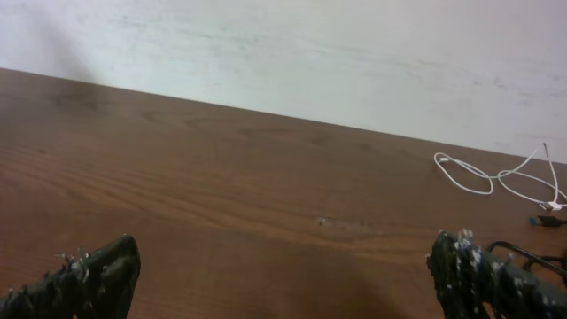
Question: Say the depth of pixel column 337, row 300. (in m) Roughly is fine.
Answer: ~0.27 metres

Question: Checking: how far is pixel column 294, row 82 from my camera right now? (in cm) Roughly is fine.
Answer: ~59 centimetres

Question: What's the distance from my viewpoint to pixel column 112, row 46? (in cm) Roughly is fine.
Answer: ~61 centimetres

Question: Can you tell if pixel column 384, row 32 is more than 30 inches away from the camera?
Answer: no

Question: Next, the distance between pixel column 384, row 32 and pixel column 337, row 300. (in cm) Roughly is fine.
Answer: ~46 centimetres

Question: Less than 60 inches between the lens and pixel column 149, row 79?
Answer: yes

